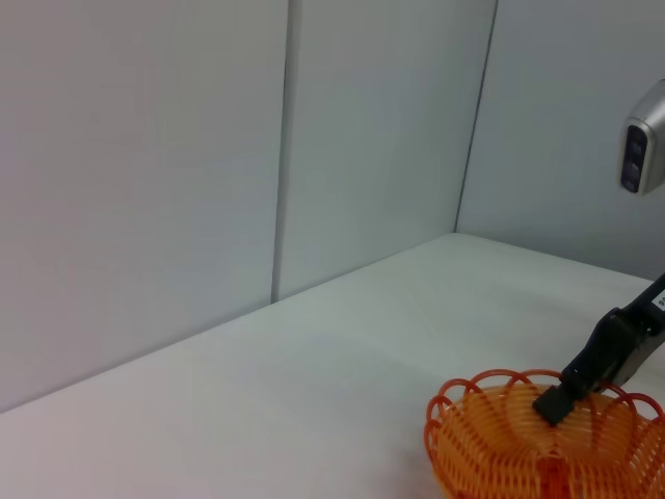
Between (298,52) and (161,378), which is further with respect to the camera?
(298,52)

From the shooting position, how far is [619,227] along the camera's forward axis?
0.779 meters

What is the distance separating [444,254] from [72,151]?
1.672 feet

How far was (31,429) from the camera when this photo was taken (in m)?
0.370

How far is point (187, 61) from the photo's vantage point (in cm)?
41.7

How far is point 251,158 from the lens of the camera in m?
0.497

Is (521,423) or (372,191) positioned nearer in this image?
(521,423)

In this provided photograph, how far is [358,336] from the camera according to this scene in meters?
0.531

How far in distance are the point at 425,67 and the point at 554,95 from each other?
201 mm

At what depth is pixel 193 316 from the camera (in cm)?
50.0

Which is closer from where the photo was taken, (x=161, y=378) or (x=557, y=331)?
(x=161, y=378)

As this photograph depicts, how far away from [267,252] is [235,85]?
0.498 feet

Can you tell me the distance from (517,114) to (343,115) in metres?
0.327

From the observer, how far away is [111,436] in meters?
0.371

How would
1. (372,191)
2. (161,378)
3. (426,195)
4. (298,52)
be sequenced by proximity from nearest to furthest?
(161,378) < (298,52) < (372,191) < (426,195)

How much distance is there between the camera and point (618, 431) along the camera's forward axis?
0.370m

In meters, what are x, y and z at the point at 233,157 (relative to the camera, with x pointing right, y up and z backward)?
(-0.070, 0.072, -0.480)

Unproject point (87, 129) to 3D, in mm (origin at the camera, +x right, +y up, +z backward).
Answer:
(-139, 72, -374)

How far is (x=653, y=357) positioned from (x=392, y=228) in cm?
29.6

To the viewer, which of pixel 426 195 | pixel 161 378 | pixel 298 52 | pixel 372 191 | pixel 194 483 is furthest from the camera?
pixel 426 195

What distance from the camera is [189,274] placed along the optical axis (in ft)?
1.575

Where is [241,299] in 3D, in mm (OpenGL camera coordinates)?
(-72, -41, -542)

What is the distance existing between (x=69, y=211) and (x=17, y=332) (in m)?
0.077
